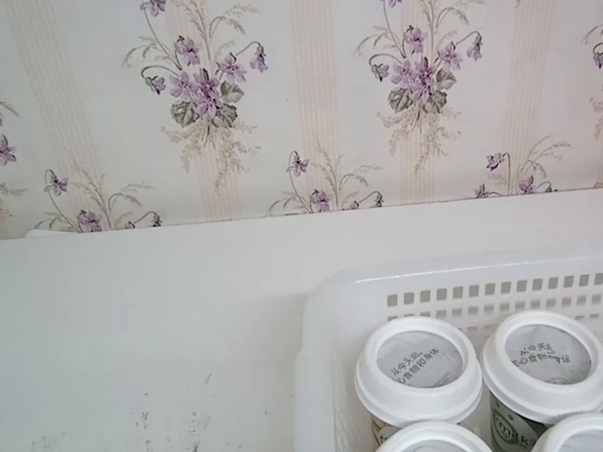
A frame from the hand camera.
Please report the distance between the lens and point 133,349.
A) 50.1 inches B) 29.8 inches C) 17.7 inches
C
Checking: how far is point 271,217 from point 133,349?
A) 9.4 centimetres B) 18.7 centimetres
B
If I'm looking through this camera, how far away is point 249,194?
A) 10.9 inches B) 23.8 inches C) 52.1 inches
B
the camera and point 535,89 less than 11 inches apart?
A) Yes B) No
B
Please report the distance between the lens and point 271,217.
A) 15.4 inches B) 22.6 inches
B
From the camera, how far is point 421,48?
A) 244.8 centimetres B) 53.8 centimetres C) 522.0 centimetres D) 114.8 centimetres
B
